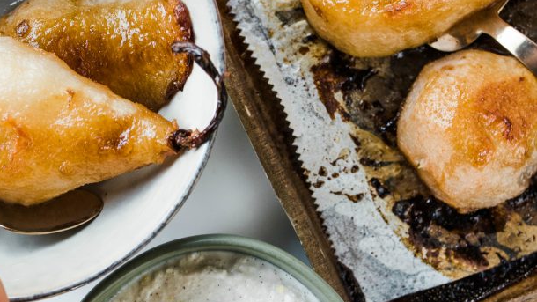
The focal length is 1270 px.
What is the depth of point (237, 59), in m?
0.508
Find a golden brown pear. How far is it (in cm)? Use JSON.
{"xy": [36, 124], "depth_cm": 43.3}
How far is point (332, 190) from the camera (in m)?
0.515
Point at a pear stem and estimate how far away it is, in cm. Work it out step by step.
Pixel: (221, 99)
Endpoints: (197, 147), (202, 48)
Apparent size = sqrt((202 - 197)^2 + (147 - 48)^2) = 99 px
True size: about 3.4 cm
Distance = focal length * true size / apparent size = 1270 * 3.4 / 99 = 43.6 cm
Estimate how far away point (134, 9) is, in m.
0.460
